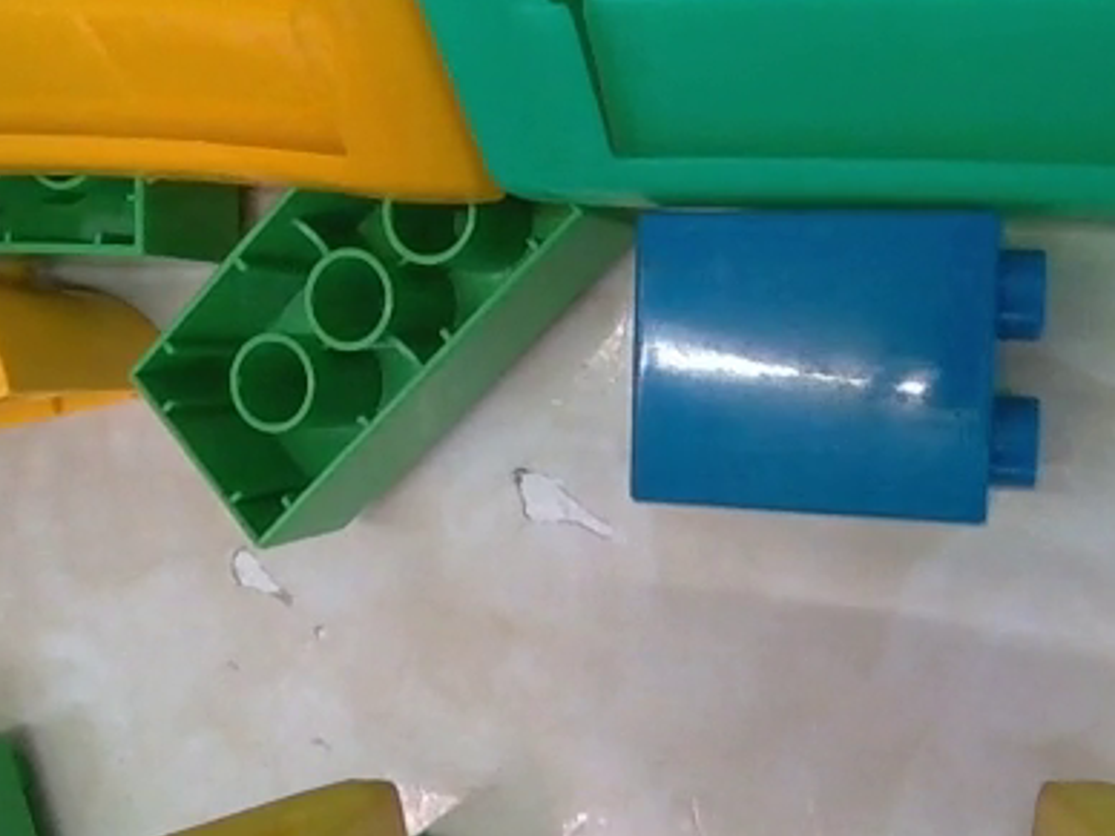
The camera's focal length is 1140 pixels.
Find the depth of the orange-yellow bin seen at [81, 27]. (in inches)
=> Approximately 5.1 inches.
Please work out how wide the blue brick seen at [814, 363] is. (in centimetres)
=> Approximately 3.8 centimetres.
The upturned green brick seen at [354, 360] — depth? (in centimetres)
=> Approximately 15.2 centimetres.
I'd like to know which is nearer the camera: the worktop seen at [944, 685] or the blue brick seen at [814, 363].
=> The blue brick.
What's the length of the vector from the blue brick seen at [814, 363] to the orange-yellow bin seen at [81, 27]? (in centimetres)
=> Approximately 9.2 centimetres.
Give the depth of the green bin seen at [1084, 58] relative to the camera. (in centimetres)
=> Approximately 10.0 centimetres.
